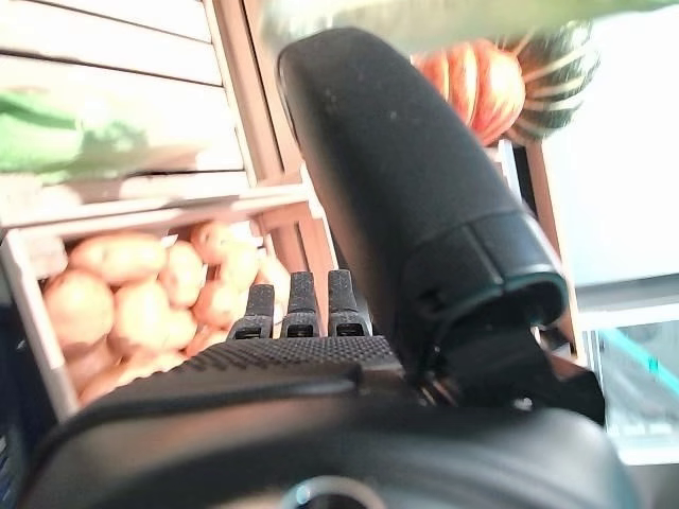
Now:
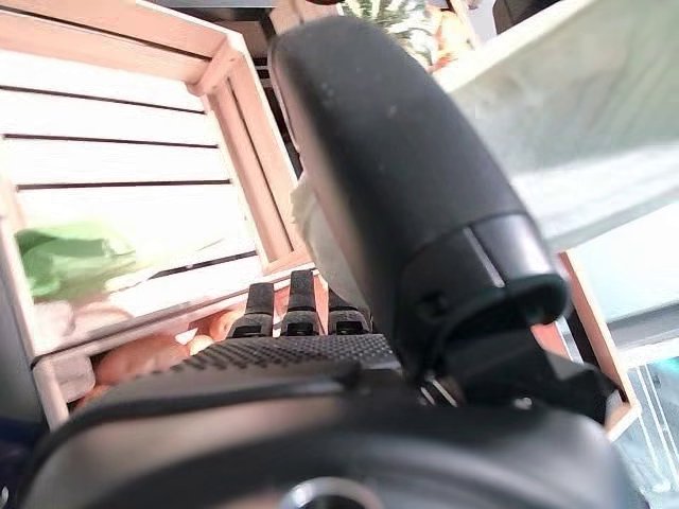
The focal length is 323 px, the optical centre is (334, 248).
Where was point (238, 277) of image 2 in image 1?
[222, 187]
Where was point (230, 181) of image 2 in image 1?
[223, 86]
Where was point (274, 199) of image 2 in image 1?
[269, 113]
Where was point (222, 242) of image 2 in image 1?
[209, 151]
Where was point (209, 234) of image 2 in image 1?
[196, 141]
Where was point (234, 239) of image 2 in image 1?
[223, 151]
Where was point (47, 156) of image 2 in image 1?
[19, 18]
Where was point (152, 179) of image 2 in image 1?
[136, 67]
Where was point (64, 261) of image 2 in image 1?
[35, 136]
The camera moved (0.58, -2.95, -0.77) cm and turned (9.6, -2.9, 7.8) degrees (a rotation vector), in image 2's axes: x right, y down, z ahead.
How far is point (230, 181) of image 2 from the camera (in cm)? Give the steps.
Match in image 1: (223, 86)
Lens distortion: small
Without the rotation = (223, 86) rotated by (-9.6, 2.9, -7.8) degrees = (231, 165)
Disparity in y = 165 - 181 = -16 px
Pixels from centre = 165 - 248 = -83 px
Depth = (focal length * move down - pixels from centre * move ahead) / disparity = (323 * (-2.95) - (-83) * (-0.77)) / (-16) = (-952.85 - 63.91) / (-16) = -1016.76 / (-16) = 63.5 cm
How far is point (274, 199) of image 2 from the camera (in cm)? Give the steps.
Match in image 1: (269, 113)
Lens distortion: small
Without the rotation = (269, 113) rotated by (-9.6, 2.9, -7.8) degrees = (276, 182)
Disparity in y = 182 - 199 = -17 px
Pixels from centre = 182 - 248 = -66 px
Depth = (focal length * move down - pixels from centre * move ahead) / disparity = (323 * (-2.95) - (-66) * (-0.77)) / (-17) = (-952.85 - 50.82) / (-17) = -1003.67 / (-17) = 59.0 cm
